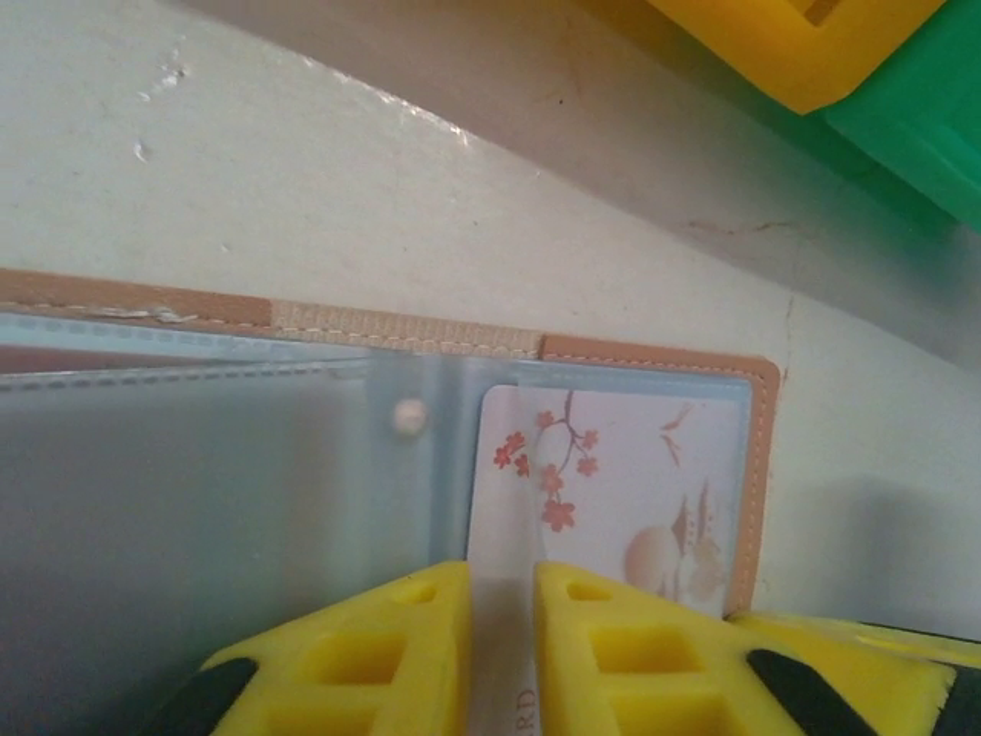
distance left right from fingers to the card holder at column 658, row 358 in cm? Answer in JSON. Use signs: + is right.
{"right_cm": 3.1}
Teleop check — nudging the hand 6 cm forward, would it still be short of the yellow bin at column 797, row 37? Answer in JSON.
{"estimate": false}
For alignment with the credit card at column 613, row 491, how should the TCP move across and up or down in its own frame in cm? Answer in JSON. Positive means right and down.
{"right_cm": 2.1, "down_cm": -0.2}
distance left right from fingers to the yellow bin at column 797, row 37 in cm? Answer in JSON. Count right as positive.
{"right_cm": 4.4}
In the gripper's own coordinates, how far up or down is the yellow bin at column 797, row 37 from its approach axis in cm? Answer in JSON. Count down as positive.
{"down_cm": -7.8}
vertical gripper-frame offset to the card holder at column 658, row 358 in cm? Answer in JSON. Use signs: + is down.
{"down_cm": -2.2}
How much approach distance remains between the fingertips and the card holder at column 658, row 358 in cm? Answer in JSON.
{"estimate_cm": 3.9}
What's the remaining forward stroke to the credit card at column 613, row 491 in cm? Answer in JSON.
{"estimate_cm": 2.2}
